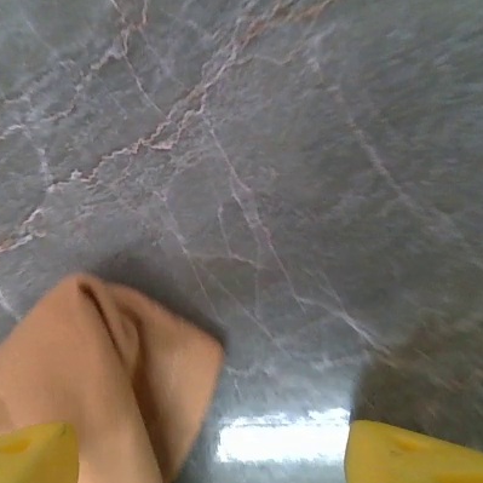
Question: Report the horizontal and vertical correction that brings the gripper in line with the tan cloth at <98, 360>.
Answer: 2.5 cm to the left, 0.7 cm up

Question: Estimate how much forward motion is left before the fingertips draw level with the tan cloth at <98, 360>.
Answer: 1.7 cm

